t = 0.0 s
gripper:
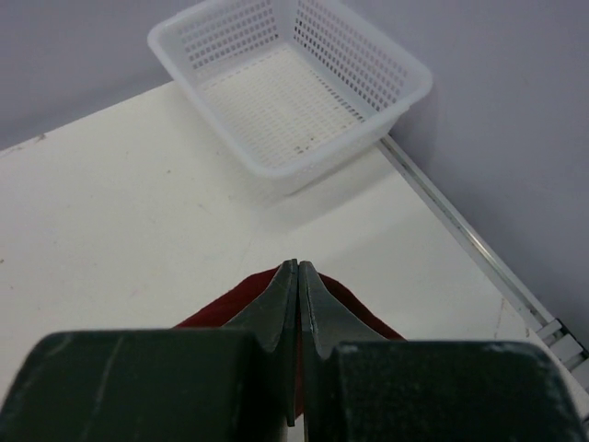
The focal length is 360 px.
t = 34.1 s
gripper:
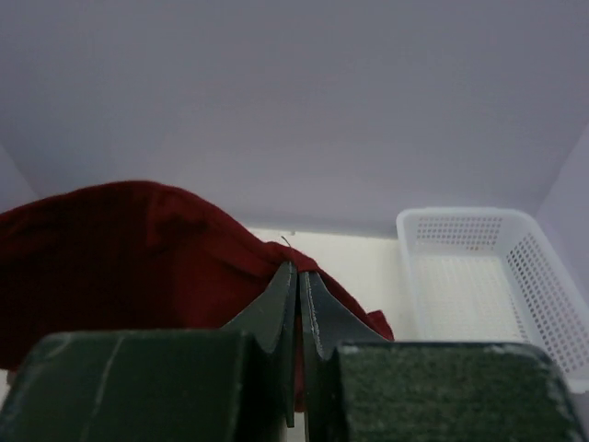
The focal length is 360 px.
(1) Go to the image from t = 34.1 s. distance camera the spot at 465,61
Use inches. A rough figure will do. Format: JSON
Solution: {"value_in": 22}
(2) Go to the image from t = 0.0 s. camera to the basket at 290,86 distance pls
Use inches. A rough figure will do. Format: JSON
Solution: {"value_in": 23}
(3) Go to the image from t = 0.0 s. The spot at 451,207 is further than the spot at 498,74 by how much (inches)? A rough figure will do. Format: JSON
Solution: {"value_in": 5}
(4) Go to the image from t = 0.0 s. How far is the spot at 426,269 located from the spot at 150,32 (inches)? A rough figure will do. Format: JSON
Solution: {"value_in": 20}
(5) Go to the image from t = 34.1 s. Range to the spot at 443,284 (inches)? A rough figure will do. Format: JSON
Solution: {"value_in": 28}
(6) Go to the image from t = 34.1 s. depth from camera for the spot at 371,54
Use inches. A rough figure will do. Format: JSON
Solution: {"value_in": 22}
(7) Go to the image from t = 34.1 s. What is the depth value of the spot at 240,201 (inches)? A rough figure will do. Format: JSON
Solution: {"value_in": 33}
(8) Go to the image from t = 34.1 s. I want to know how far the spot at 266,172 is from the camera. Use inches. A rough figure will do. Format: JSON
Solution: {"value_in": 30}
